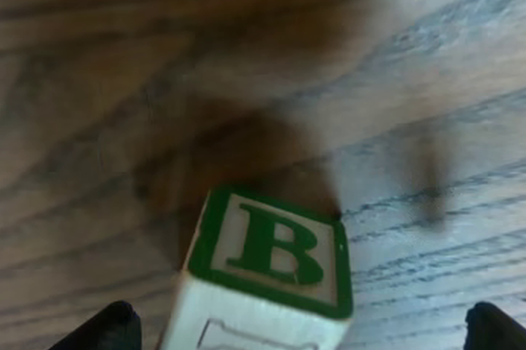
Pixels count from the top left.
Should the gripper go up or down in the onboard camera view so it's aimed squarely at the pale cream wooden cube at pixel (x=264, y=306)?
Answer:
up
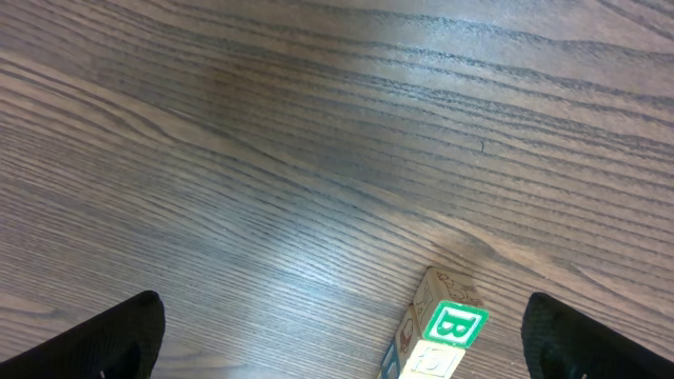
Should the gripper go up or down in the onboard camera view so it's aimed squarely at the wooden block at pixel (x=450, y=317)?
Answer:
down
